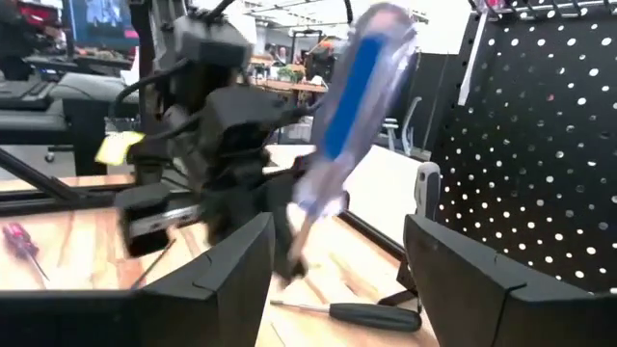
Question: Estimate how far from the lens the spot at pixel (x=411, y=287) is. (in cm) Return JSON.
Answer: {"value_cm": 45.9}

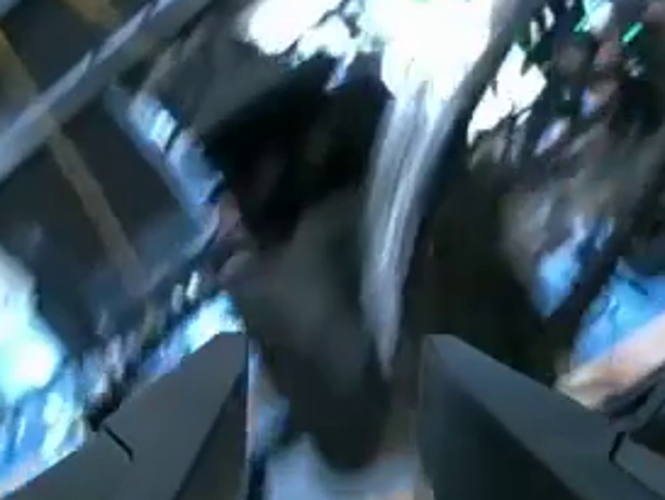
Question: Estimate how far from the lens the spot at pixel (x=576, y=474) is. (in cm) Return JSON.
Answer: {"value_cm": 6.9}

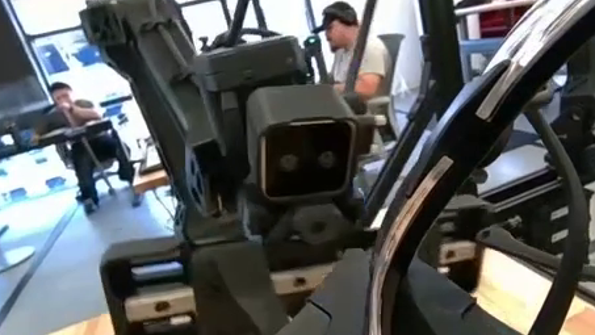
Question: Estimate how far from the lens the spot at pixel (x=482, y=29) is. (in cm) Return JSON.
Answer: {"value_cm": 330.7}

